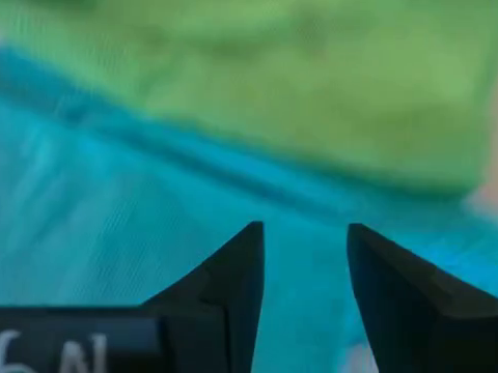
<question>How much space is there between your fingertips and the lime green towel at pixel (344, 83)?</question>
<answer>10.9 cm.</answer>
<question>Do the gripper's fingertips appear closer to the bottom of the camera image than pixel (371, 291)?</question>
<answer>No.</answer>
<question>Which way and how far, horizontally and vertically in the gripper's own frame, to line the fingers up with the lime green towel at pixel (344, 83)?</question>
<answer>2.4 cm right and 4.4 cm up.</answer>
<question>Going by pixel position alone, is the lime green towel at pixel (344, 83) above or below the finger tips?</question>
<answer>Above.</answer>
